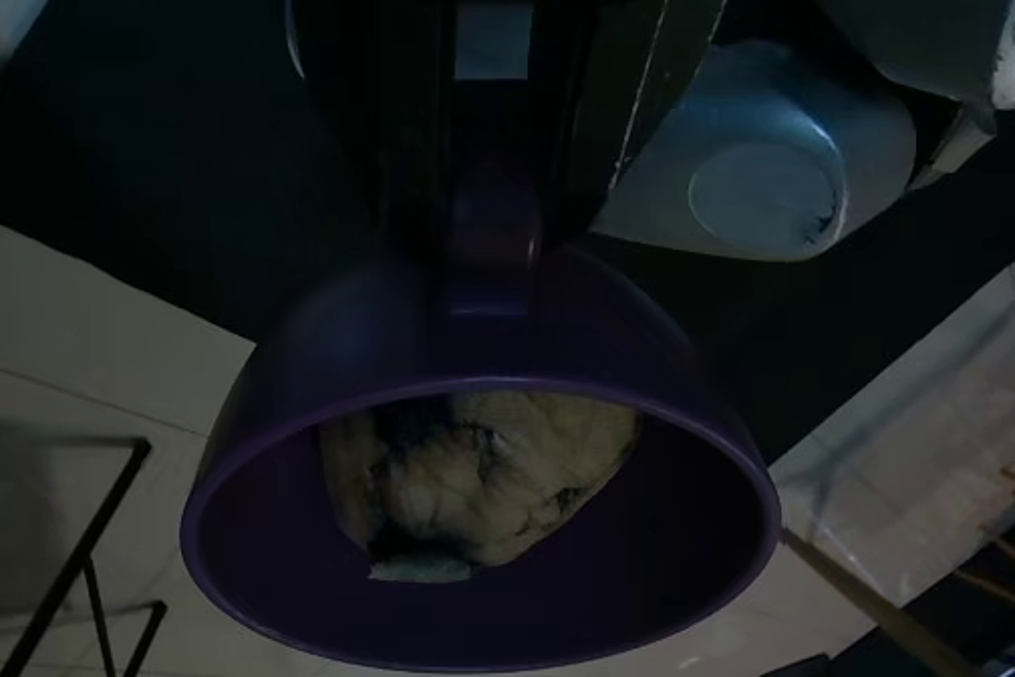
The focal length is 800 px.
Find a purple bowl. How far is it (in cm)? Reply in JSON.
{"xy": [677, 534], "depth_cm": 14.1}
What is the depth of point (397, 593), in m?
0.161
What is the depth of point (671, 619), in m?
0.136
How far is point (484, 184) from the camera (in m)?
0.079
